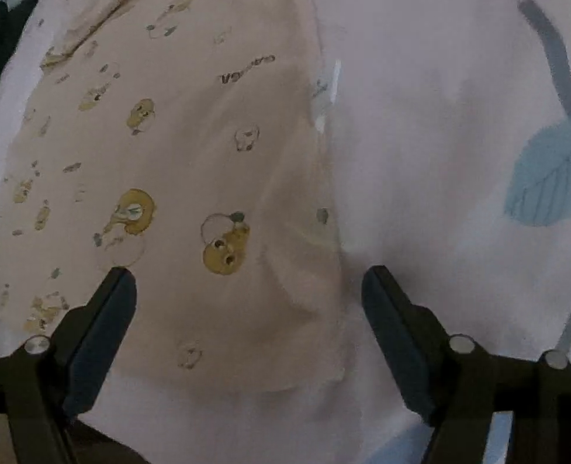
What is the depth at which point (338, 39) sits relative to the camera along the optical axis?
0.414ft

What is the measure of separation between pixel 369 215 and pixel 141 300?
0.098 metres

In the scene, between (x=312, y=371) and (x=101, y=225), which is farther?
(x=101, y=225)

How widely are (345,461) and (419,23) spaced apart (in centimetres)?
15.1

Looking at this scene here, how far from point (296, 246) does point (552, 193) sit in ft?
0.265

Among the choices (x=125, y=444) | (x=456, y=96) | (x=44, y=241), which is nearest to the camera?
(x=456, y=96)

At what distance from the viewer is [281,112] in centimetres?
12.7

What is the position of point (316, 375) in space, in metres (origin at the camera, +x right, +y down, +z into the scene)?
(0.010, 0.044, 0.103)

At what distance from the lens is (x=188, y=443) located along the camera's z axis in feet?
0.395

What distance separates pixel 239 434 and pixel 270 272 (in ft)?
0.197

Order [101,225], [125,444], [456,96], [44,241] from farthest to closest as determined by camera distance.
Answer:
[44,241]
[101,225]
[125,444]
[456,96]

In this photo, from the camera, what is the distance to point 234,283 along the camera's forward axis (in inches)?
4.82

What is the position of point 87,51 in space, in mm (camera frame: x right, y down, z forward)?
(-170, -153, 248)

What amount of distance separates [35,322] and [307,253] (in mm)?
184

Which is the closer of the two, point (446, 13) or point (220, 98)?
point (446, 13)

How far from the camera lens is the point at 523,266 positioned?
0.271 feet

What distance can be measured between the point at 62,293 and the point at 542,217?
0.217 metres

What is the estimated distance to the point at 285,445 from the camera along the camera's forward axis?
104 millimetres

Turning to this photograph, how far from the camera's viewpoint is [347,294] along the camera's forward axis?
106 millimetres

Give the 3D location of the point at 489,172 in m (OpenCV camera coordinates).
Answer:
(0.060, -0.015, 0.092)

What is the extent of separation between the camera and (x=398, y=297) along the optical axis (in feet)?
0.294

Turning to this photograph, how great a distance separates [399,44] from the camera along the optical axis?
113 millimetres

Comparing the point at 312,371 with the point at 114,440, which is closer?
the point at 312,371
